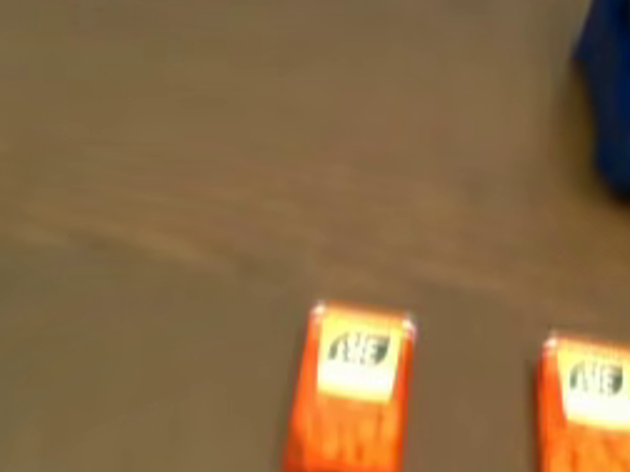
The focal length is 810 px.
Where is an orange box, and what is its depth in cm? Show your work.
Pixel: (346, 430)
Edge pixels: (299, 391), (403, 406)
Size in pixels = sqrt((403 - 299)^2 + (406 - 391)^2) = 105 px
Real size: about 3.5 cm
Depth = focal length * real size / size in pixels = 810 * 3.5 / 105 = 27.0 cm
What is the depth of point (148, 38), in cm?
41.7
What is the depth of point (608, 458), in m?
0.271
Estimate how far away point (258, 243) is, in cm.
32.9
